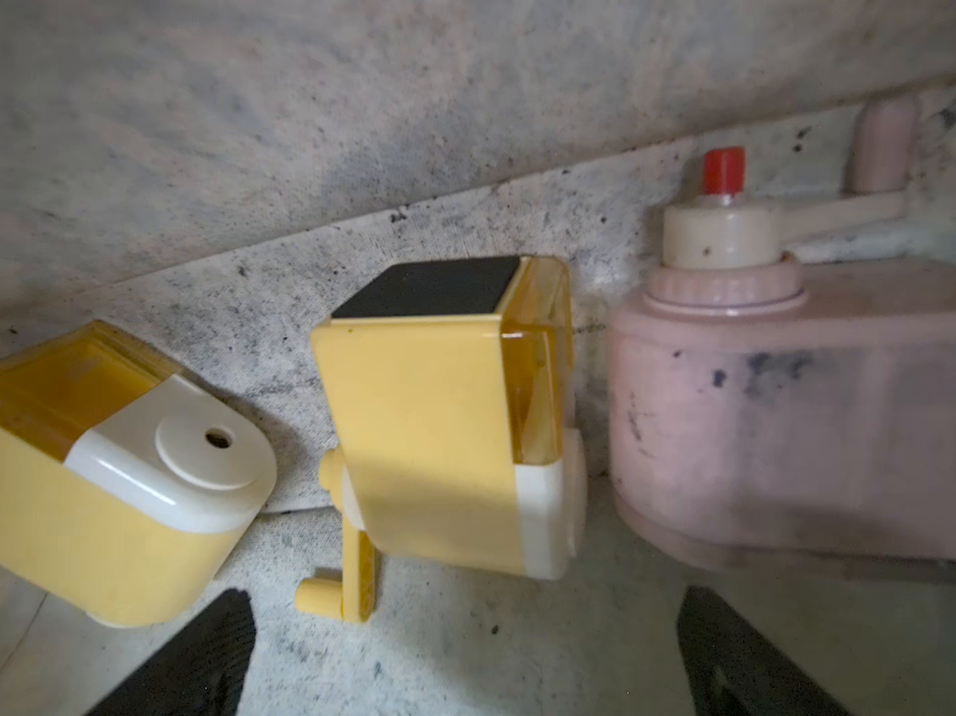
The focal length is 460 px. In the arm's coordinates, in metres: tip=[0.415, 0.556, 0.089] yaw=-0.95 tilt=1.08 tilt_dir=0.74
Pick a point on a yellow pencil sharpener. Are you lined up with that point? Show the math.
Yellow pencil sharpener: at (98, 476)
Going straight down, the gripper lands at: (514, 640)
Gap right in the image: about -0.104 m
Gap up in the image: about 0.032 m
Image right, in the arm's axes = (cos(yaw), sin(yaw)) = (cos(-0.95), sin(-0.95)) = (0.582, -0.813)
Image up, in the arm's axes = (-sin(yaw), cos(yaw)) = (0.813, 0.582)
Move = gap right * image right + gap up * image up = -0.104 * (0.582, -0.813) + 0.032 * (0.813, 0.582) = (-0.035, 0.103) m
New position = tip + move = (0.415, 0.556) + (-0.035, 0.103) = (0.380, 0.659) m
Length of the move = sqrt((-0.035)^2 + 0.103^2) = 0.109 m
Lined up (within 0.02 m)? 0.109 >= 0.02, so no
